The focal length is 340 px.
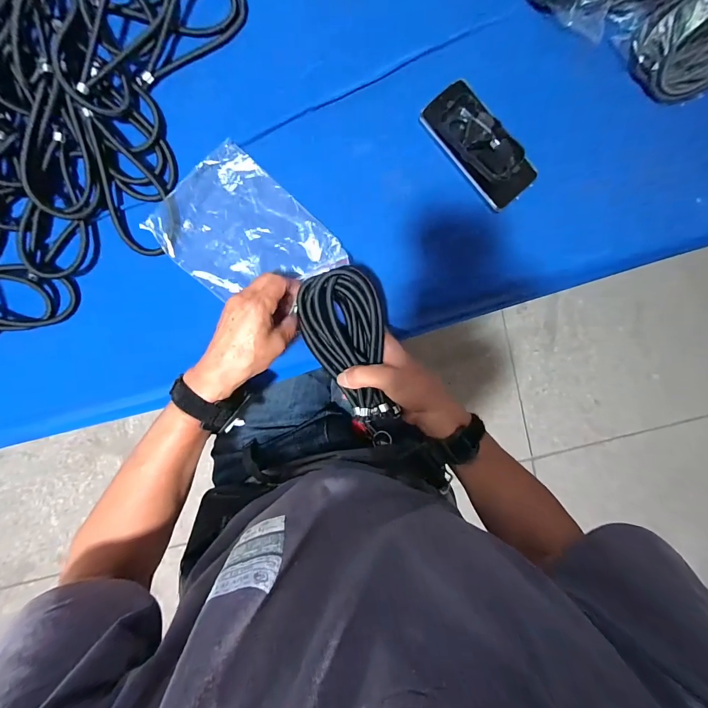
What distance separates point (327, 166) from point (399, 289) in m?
0.197

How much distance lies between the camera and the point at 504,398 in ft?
3.950

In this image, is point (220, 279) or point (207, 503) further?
point (207, 503)

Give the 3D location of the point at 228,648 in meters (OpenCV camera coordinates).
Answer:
(-0.076, 0.178, 0.205)

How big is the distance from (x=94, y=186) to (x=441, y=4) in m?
0.492

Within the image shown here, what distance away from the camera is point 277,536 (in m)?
0.281

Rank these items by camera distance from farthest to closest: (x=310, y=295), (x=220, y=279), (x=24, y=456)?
(x=24, y=456) → (x=220, y=279) → (x=310, y=295)

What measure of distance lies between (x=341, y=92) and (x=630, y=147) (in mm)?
418

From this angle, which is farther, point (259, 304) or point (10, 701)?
point (259, 304)

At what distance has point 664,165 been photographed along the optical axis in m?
0.476

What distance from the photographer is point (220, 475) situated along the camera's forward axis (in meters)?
0.506

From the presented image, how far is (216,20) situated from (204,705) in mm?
643

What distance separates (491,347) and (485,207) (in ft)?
2.699

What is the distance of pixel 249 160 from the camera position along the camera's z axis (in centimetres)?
41.9

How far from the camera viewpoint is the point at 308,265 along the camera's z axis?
0.423 meters

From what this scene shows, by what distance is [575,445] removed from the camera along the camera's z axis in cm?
122.6

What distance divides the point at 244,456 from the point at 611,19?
2.434 feet

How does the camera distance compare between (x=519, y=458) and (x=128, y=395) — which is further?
(x=519, y=458)

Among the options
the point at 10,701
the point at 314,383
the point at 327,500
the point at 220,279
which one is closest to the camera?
the point at 10,701

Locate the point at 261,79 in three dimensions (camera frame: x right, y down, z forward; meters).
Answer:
(-0.117, -0.348, 0.429)

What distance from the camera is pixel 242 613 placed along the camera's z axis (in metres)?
0.223

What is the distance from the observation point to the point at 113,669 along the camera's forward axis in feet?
0.694

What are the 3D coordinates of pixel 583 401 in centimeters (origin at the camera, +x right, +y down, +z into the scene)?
(82.6, 17.2, 121.9)
